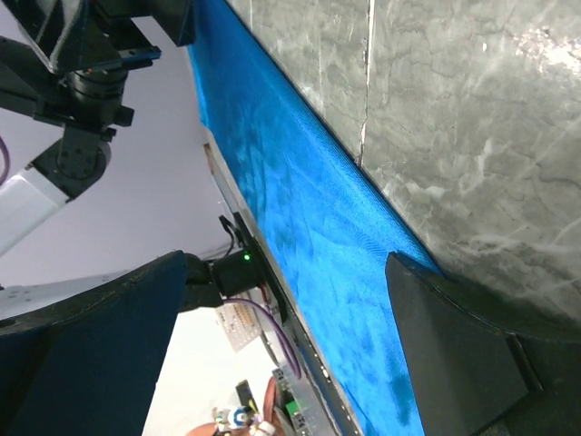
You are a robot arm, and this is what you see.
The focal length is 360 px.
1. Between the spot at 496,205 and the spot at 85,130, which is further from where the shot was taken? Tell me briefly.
the spot at 85,130
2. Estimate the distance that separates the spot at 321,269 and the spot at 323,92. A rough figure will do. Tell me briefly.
Estimated: 126 mm.
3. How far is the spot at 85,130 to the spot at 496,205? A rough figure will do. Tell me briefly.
My estimate is 412 mm.
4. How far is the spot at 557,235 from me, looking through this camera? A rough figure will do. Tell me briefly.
Looks like 79 mm.
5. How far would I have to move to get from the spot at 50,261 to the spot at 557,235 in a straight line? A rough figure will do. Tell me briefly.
865 mm or so.
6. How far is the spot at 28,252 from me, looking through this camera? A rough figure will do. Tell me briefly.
The camera is 695 mm from the spot at 28,252.
